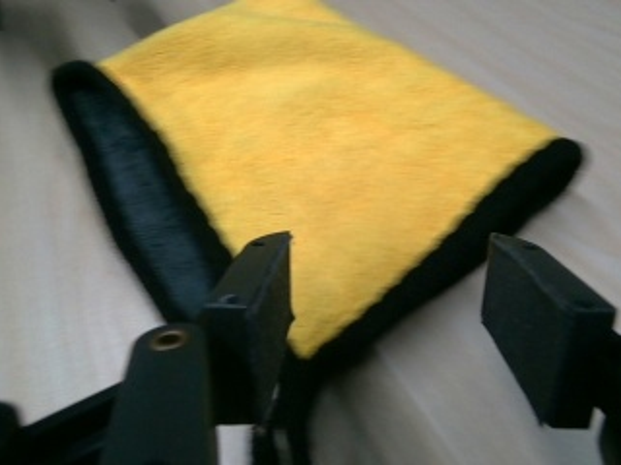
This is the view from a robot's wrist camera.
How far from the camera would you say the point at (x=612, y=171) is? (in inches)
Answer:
6.9 in
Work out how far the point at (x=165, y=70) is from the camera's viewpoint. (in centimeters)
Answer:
21.9 cm
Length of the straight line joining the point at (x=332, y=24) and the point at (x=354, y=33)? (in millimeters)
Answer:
14 mm
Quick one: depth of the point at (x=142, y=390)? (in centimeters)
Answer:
5.8 cm
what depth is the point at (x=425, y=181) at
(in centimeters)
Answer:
16.3 cm
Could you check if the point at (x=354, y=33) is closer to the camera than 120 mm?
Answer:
no
